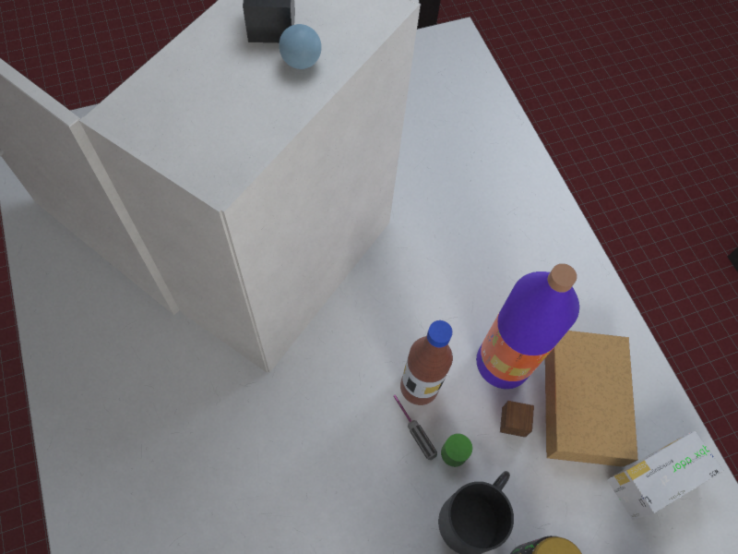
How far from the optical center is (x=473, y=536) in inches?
36.76

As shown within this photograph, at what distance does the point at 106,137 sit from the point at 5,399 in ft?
5.092

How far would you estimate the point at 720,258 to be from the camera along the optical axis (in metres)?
2.199

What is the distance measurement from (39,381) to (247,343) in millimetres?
335

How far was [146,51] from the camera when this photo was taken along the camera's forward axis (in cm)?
248.3

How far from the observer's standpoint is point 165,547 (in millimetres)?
914

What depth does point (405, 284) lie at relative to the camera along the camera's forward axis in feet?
3.629

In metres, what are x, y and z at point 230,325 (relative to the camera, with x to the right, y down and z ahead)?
(-0.194, 0.068, 0.931)

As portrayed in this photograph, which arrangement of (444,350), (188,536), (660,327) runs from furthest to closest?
1. (660,327)
2. (188,536)
3. (444,350)

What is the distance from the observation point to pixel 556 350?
1.009 m

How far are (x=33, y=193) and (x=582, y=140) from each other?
1884 mm

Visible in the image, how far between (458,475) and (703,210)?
5.679 feet

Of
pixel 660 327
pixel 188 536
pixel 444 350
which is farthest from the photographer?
pixel 660 327

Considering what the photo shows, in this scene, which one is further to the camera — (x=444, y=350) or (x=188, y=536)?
(x=188, y=536)

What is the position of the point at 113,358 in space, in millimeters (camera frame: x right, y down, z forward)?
(-393, 126, 1028)

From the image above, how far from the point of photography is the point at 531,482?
974 millimetres

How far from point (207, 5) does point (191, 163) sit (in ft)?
7.344

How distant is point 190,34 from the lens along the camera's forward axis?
701 mm

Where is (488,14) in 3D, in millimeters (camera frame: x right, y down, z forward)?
(474, -1042, 2647)

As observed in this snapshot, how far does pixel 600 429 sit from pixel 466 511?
8.87 inches

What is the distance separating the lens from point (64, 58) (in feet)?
8.038

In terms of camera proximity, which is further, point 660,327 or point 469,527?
point 660,327
